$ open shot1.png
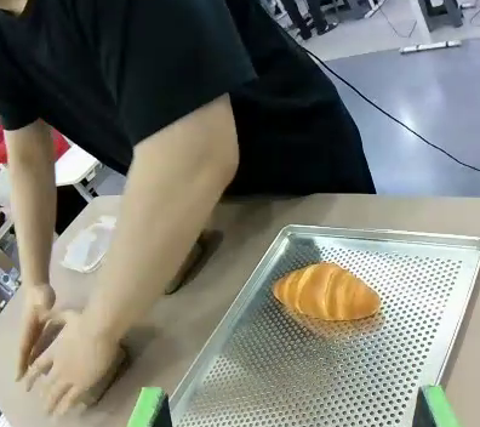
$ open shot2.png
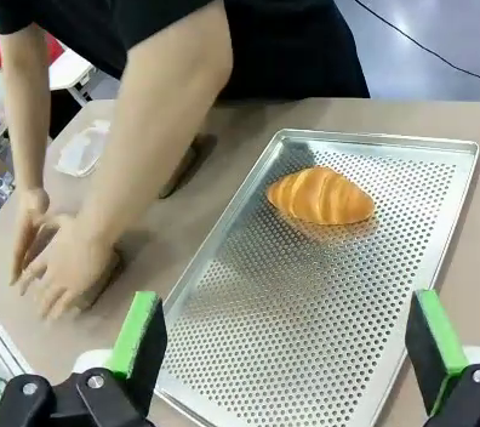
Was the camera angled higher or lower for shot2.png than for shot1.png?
lower
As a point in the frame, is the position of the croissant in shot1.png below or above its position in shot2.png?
below
